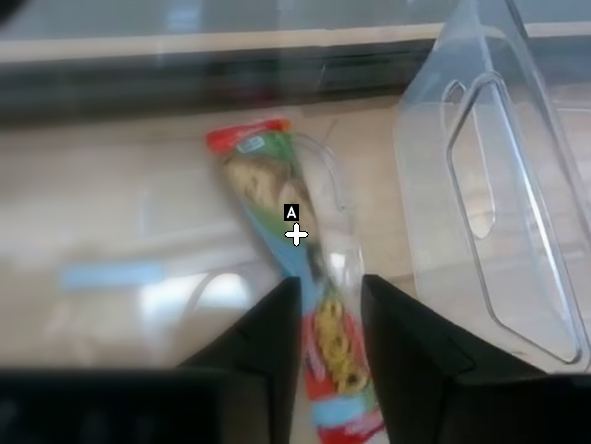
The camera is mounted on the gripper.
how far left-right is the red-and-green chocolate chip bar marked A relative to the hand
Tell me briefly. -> Estimate: 11 millimeters left.
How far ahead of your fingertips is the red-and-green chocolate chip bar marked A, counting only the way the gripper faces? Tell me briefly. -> 48 millimeters ahead.
